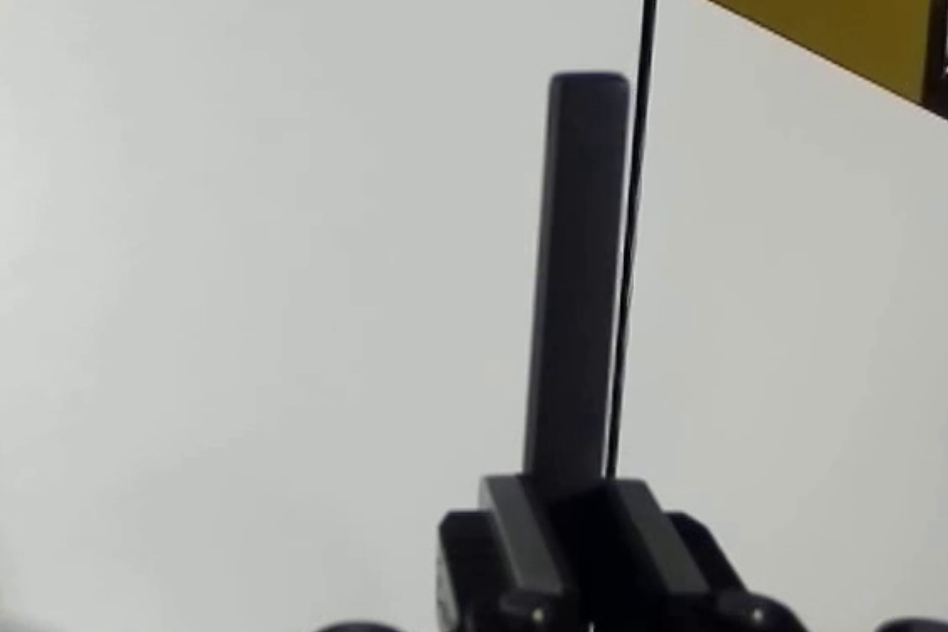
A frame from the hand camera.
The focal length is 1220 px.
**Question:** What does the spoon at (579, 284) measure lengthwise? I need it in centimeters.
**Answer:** 5.5cm

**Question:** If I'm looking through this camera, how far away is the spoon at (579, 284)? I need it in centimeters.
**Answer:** 16.2cm

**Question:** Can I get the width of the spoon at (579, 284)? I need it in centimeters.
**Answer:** 1.1cm

